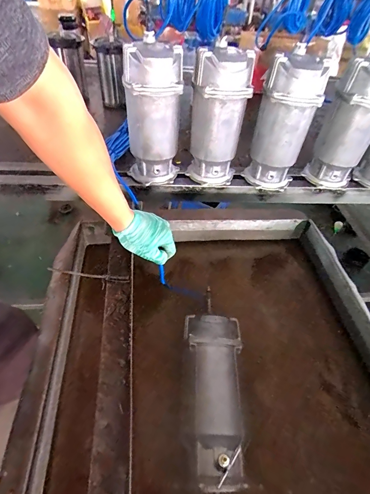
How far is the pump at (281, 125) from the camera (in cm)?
69.4
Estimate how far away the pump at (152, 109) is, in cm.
68.4
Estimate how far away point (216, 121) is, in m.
0.645
